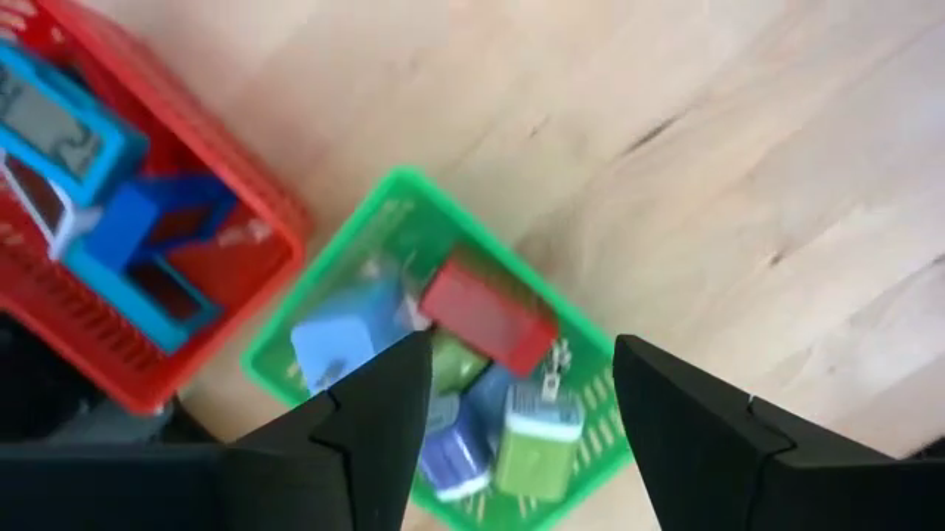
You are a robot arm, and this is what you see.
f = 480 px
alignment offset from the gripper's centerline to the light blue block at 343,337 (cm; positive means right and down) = -5.6, 2.1
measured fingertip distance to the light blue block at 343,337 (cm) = 7.7
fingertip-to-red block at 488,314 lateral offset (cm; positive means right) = -0.6
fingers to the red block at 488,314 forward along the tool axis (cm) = 8.2
